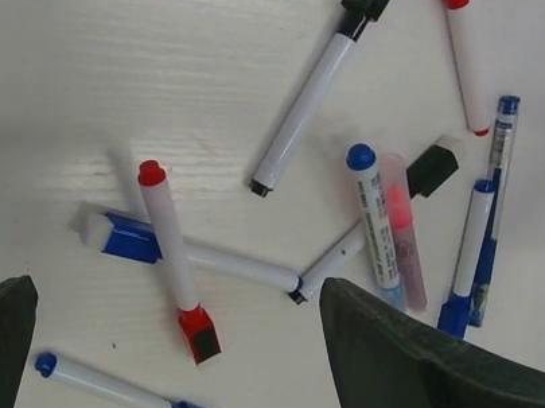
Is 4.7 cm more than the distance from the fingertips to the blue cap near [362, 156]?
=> No.
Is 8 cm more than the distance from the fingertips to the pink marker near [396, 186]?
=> No.
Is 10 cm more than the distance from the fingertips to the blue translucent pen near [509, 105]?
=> No.
